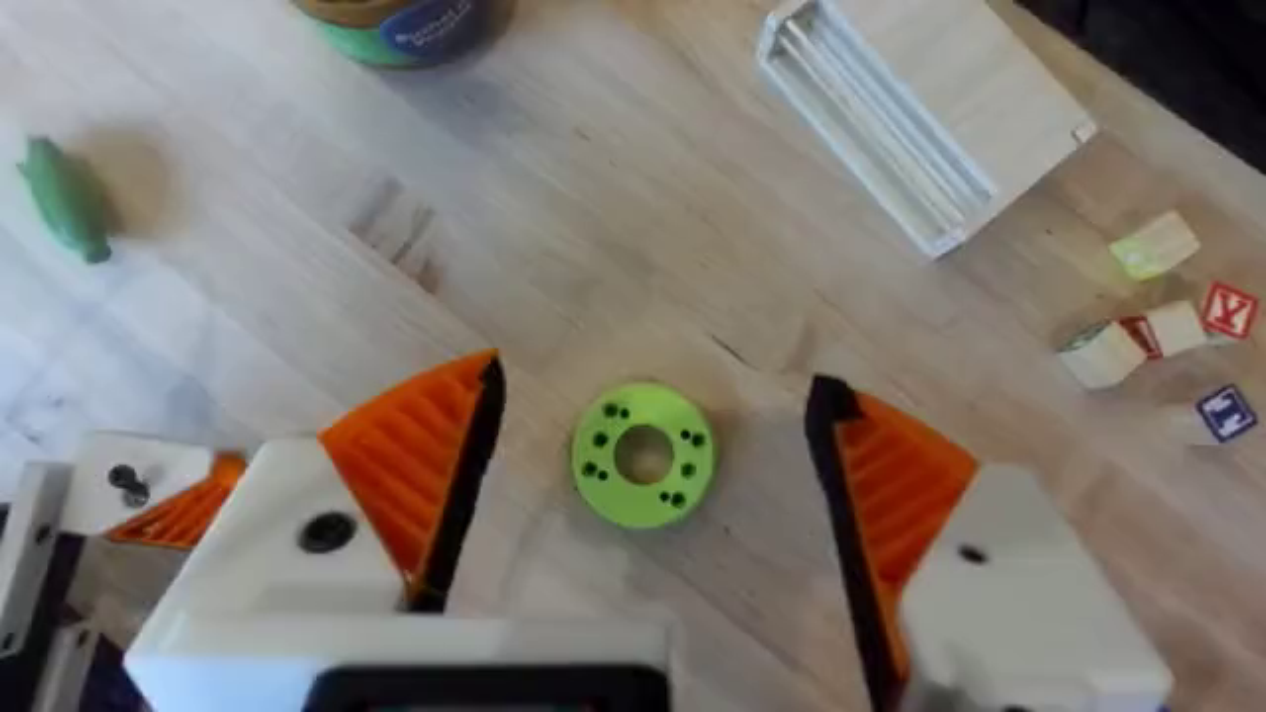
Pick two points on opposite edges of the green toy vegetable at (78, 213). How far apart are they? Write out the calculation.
Real size ≈ 9.0 cm
Opposite edges: (28, 137), (108, 257)
Size in pixels = √((108 − 28)² + (257 − 137)²) = 144 px
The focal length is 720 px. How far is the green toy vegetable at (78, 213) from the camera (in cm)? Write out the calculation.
Depth = focal length × real size ÷ size in pixels = 720 × 9.0 ÷ 144 = 45.0 cm
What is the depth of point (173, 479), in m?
0.291
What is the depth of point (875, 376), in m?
0.470
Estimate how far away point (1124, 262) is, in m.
0.476
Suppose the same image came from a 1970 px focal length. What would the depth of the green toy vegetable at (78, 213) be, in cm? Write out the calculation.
Depth = focal length × real size ÷ size in pixels = 1970 × 9.0 ÷ 144 = 123.1 cm
